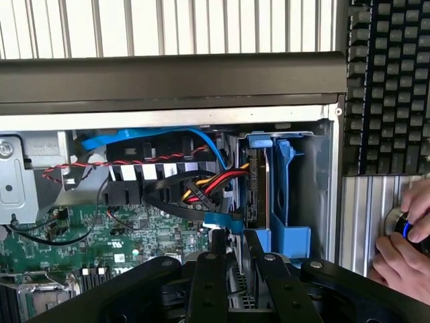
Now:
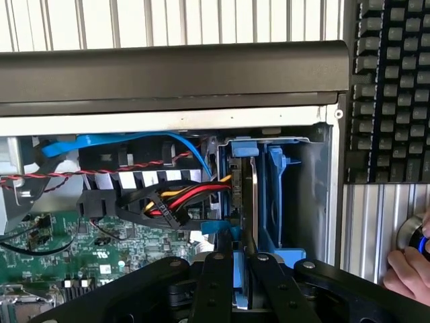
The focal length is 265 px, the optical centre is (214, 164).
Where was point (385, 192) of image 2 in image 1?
[374, 183]
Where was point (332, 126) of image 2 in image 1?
[333, 121]
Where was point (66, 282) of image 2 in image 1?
[83, 270]
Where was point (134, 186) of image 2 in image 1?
[155, 177]
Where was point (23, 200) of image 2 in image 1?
[68, 186]
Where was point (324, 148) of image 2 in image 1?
[324, 141]
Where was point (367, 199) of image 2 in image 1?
[358, 190]
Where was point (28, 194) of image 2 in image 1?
[72, 181]
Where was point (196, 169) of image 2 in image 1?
[211, 161]
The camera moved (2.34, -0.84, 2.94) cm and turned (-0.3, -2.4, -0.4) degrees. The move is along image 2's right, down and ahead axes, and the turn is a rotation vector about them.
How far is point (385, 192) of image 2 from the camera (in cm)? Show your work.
In image 1: (374, 183)
Lens distortion: small
Without the rotation = (374, 183) rotated by (0.3, 2.4, 0.4) degrees = (389, 183)
Parallax in y = 183 - 192 = -9 px, too small to triangulate
Depth ≈ 33.9 cm
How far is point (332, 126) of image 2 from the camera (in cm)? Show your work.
In image 1: (333, 121)
Lens distortion: small
Without the rotation = (333, 121) rotated by (0.3, 2.4, 0.4) degrees = (347, 120)
Parallax in x = 347 - 332 = 15 px
Pixels from centre = 347 - 214 = 133 px
Depth = (focal length * move right - pixels from centre * move ahead) / parallax = (265 * 2.34 - 133 * 2.94) / 15 = (620.1 - 391.02) / 15 = 229.08 / 15 = 15.3 cm
